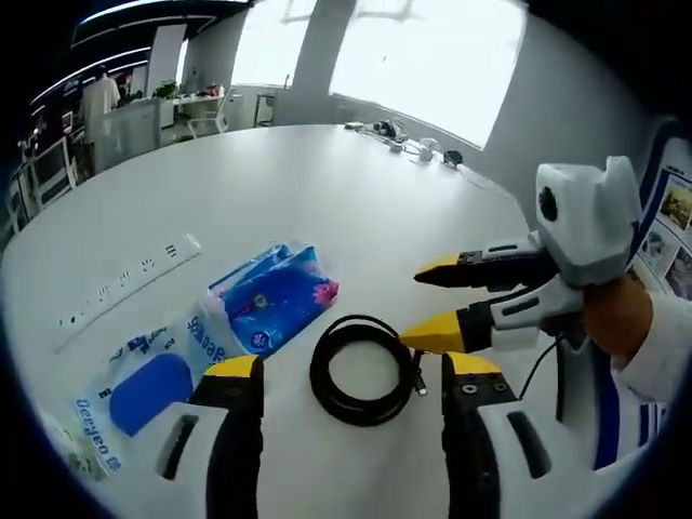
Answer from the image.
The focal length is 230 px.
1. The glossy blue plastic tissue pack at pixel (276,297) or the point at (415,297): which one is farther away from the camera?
The point at (415,297)
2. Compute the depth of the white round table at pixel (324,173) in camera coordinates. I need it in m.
0.547 m
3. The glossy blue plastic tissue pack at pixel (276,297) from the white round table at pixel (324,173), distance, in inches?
16.0 in
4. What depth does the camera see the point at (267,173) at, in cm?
47.6 cm
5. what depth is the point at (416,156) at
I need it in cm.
105.2 cm
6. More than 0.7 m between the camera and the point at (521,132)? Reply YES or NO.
YES
